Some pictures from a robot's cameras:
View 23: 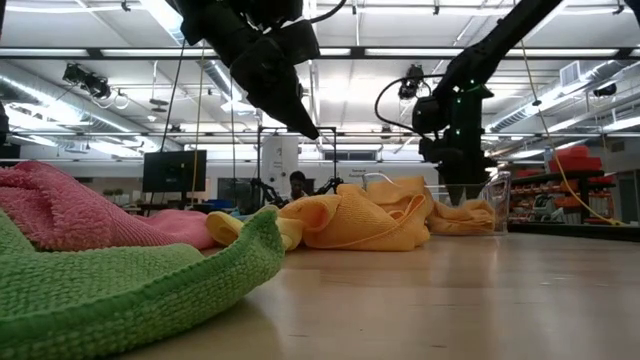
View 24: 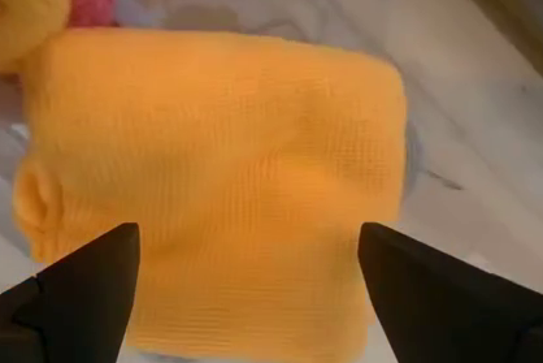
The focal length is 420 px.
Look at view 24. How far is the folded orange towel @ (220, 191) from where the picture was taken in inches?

5.0 in.

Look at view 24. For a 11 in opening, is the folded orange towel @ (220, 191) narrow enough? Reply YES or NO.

YES.

